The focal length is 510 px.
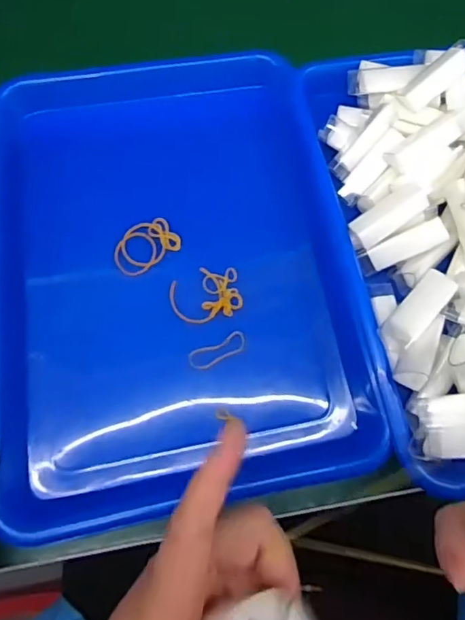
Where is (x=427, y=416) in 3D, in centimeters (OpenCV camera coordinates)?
(12.0, 6.1, 32.5)

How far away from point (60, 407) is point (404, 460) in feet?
0.73

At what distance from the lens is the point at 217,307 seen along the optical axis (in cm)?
36.4

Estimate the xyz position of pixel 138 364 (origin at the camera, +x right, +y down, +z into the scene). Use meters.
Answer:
(-0.066, 0.034, 0.367)

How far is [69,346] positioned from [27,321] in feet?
0.11

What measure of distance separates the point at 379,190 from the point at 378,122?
0.169 feet

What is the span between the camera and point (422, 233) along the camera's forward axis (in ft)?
1.14

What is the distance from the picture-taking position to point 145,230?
1.249 ft

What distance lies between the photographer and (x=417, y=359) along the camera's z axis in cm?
32.0

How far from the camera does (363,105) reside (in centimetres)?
39.3

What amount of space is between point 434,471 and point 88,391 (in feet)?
0.73

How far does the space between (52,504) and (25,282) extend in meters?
0.15

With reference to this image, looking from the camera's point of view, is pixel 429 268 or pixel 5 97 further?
pixel 5 97

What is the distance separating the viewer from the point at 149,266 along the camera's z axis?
1.228 feet

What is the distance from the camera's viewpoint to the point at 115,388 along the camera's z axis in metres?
0.36

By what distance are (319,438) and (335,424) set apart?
14mm

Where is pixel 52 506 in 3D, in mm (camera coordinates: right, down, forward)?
(-108, 113, 330)

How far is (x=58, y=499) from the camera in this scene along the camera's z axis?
33.4 centimetres

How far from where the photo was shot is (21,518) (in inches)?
12.50
